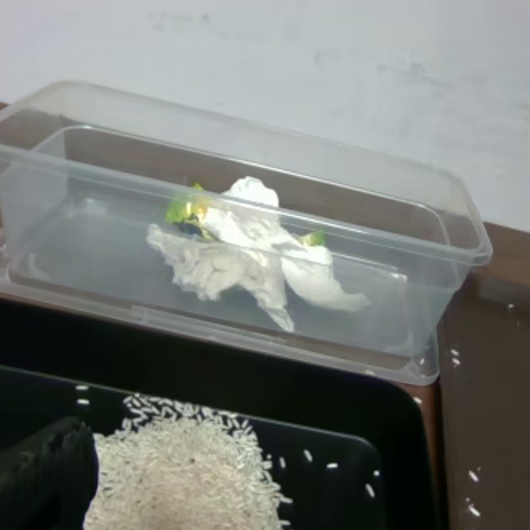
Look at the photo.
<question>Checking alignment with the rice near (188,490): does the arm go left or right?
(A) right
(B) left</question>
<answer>B</answer>
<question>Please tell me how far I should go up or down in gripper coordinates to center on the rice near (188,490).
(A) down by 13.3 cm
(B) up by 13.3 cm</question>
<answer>A</answer>
